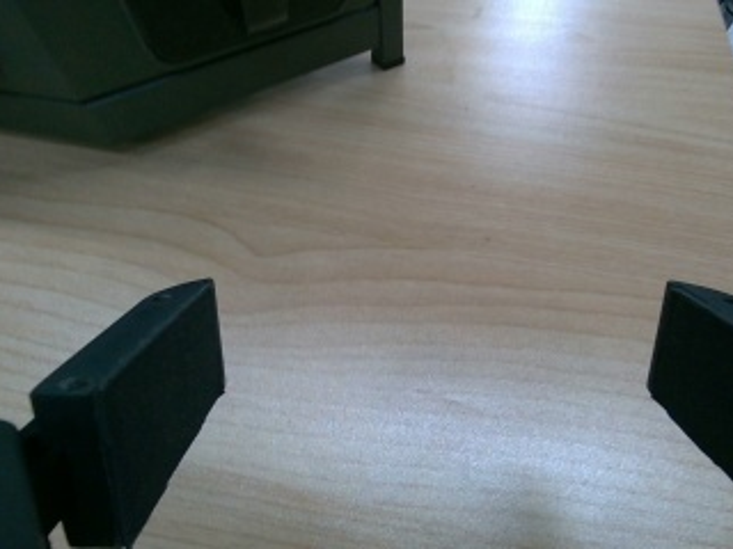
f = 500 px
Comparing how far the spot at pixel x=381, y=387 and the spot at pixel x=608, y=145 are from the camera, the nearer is the spot at pixel x=381, y=387.
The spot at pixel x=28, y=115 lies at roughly 0.171 m from the camera.
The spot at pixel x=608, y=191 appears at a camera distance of 0.167 m.
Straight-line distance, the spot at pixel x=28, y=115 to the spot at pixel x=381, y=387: 0.149 m.
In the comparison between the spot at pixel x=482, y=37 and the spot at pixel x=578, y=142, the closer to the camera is the spot at pixel x=578, y=142.
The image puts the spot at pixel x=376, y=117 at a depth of 0.197 m.
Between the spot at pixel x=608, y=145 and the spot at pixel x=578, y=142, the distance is 0.011 m.
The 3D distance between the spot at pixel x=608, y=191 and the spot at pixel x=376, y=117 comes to 0.091 m.
